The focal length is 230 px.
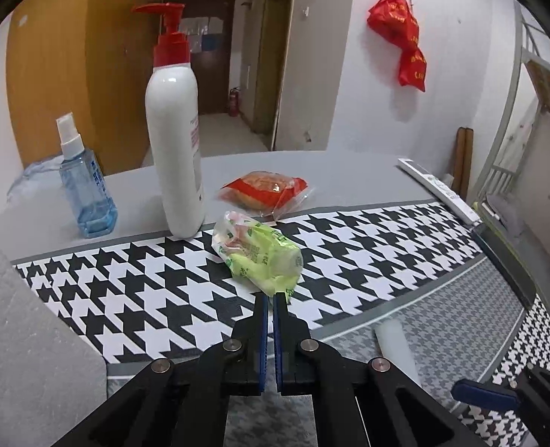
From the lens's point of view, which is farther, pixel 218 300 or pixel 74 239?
pixel 74 239

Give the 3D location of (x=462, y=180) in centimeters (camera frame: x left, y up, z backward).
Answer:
(-177.6, 44.6, -162.5)

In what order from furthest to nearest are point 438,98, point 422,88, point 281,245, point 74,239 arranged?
point 438,98, point 422,88, point 74,239, point 281,245

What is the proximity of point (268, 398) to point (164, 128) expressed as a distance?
18.5 centimetres

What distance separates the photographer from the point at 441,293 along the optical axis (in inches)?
7.01

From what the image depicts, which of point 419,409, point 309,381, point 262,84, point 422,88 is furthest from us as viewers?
point 262,84

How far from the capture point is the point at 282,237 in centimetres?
16.5

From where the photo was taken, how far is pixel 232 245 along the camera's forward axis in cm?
17.3

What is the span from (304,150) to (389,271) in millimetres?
1450

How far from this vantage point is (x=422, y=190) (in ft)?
1.122

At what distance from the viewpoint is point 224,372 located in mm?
65

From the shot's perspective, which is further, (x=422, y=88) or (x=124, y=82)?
(x=124, y=82)

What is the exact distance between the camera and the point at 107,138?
105.0 centimetres

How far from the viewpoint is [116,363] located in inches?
4.16

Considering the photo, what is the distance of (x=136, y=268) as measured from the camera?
16.9 cm

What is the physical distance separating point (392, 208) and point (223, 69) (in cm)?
361.4

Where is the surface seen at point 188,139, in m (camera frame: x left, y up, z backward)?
(0.062, 0.061, -0.151)

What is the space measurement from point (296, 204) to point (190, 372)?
19.7 cm

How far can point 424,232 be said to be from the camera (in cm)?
25.1

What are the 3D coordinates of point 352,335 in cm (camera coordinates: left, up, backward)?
(-5.6, -8.0, -14.5)

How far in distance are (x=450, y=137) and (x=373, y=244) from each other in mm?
2072

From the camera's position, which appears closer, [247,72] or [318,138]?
[318,138]

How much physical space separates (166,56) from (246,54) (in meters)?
3.289
